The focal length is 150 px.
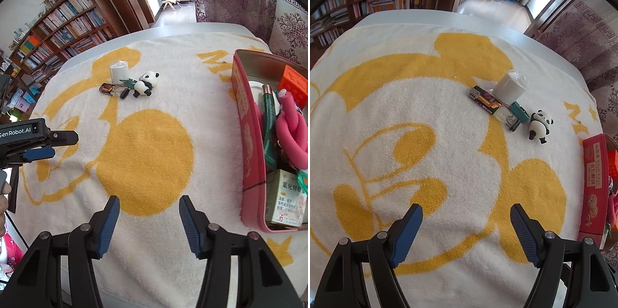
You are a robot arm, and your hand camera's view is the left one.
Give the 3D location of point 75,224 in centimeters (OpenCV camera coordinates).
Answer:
(-12.2, 10.9, 18.3)

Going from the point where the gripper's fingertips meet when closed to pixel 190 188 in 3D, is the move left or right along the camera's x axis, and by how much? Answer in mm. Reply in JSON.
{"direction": "right", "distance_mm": 46}

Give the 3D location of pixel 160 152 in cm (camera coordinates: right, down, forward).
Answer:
(0.8, -0.1, 19.0)

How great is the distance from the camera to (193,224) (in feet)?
0.258

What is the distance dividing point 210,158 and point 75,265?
16.8 centimetres

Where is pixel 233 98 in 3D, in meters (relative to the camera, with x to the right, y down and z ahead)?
(0.123, -0.087, 0.188)

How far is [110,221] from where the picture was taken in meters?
0.090

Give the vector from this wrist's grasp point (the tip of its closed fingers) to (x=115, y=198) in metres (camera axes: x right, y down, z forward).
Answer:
(-0.028, -0.007, -0.017)

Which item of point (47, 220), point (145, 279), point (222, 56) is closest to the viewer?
point (145, 279)

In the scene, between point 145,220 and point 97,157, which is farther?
point 97,157

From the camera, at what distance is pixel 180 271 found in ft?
0.410

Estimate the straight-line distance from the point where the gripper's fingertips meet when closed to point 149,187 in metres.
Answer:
0.048

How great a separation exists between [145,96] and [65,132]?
5.65 inches

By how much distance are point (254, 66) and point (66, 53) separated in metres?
1.875

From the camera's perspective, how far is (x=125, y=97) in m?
0.251

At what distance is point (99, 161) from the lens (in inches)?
8.35

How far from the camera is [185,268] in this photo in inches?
4.95

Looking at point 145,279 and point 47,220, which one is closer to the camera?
point 145,279

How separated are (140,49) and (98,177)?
33.5 cm

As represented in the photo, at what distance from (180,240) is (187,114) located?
0.167 m

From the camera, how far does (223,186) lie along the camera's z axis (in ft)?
0.497

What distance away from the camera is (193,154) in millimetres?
176

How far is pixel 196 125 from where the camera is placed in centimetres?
19.0

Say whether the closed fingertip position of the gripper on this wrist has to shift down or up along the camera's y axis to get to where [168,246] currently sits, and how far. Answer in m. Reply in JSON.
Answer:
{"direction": "down", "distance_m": 0.062}

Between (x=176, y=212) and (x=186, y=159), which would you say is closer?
(x=176, y=212)

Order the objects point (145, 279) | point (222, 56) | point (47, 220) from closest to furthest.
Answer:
point (145, 279) → point (47, 220) → point (222, 56)

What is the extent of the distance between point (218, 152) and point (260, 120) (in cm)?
6.8
